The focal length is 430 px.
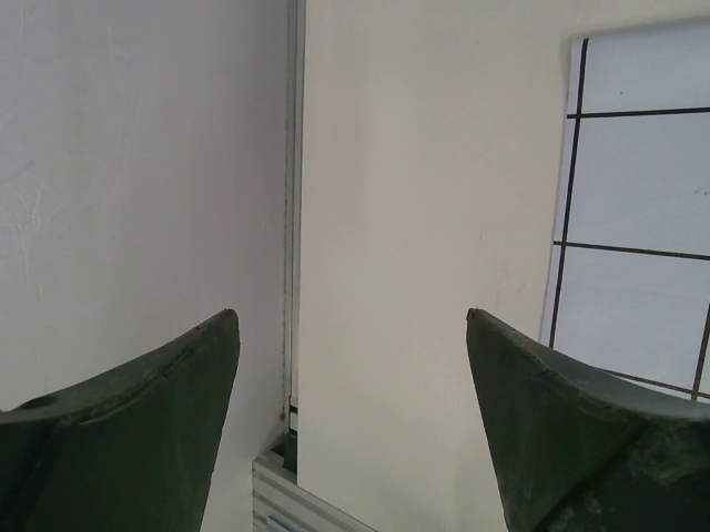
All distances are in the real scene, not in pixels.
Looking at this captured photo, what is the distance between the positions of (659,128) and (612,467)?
26.0cm

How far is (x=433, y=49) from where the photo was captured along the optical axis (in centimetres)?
32.5

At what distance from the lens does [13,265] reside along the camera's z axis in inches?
11.77

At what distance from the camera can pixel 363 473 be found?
425 mm

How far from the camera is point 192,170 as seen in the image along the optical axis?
0.396 metres

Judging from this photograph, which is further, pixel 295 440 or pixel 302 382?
pixel 295 440

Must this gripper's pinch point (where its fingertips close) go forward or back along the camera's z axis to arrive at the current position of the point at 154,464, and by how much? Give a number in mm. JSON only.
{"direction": "back", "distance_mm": 63}

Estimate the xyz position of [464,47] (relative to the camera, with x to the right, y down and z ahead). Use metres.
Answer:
(0.077, -0.160, 0.312)

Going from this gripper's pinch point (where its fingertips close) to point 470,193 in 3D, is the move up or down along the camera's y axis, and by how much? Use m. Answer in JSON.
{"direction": "up", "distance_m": 0.074}

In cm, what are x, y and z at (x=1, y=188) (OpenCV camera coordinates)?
(-23.9, -5.2, 28.6)

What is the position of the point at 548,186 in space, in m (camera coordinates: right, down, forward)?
(0.129, -0.055, 0.292)

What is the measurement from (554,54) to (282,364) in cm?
42.6

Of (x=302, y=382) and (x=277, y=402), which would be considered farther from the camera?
(x=277, y=402)

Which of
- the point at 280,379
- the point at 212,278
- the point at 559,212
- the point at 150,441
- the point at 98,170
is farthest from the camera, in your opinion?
the point at 280,379

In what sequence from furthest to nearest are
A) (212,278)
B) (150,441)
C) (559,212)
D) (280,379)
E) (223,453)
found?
(280,379) → (223,453) → (212,278) → (559,212) → (150,441)

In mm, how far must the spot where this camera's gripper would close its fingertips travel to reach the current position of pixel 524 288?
202

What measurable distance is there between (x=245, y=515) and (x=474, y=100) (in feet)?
1.749

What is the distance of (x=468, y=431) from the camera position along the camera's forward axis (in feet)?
1.155

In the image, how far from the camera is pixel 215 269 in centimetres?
43.5

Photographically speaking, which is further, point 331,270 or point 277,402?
point 277,402

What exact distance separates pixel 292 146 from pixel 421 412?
30.6cm

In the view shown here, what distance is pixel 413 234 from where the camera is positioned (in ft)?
1.170

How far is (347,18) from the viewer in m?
0.364

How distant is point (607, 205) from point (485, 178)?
3.25 inches

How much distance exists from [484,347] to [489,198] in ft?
0.690

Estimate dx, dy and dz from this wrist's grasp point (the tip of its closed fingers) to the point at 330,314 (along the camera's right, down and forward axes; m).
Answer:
(-0.025, 0.027, 0.271)

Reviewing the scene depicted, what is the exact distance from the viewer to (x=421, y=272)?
0.357m
